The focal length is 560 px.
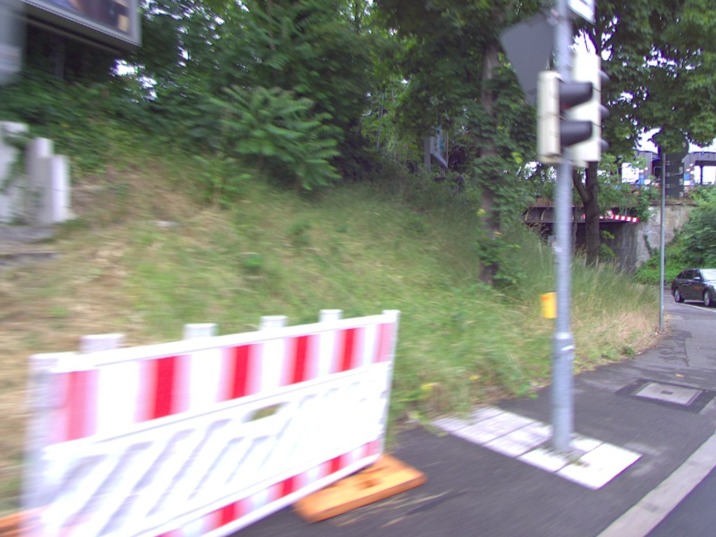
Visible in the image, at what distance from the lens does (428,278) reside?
8.64 metres

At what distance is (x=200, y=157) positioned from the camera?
8.44 metres

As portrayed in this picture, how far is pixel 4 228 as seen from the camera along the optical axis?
6.01 m

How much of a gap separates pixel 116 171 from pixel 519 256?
8.40m

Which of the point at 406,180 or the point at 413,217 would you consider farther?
the point at 406,180

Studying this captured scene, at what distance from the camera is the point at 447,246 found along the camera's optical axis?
35.6 ft

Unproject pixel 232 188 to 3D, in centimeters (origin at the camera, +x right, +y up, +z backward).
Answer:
(-184, 112, -813)

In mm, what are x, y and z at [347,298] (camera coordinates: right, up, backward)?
(-126, -356, -6870)

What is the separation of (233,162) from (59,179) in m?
2.86

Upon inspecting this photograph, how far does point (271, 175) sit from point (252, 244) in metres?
2.48

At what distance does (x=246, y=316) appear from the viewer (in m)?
5.78

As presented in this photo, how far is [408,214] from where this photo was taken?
1072 cm

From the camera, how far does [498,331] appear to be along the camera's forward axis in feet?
22.7

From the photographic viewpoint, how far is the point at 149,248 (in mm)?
6216

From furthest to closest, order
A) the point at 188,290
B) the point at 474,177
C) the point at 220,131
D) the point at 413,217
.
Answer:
the point at 413,217 → the point at 474,177 → the point at 220,131 → the point at 188,290

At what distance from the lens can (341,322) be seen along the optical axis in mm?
5891

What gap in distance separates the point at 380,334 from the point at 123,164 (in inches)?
190

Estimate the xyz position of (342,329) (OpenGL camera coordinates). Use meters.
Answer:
(-0.16, -0.59, -5.63)

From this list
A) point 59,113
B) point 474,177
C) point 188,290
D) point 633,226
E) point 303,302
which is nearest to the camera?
point 188,290

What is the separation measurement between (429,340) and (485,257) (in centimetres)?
305

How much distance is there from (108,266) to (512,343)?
4.70m

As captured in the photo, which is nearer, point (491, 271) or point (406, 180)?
point (491, 271)

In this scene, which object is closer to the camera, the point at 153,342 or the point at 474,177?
the point at 153,342
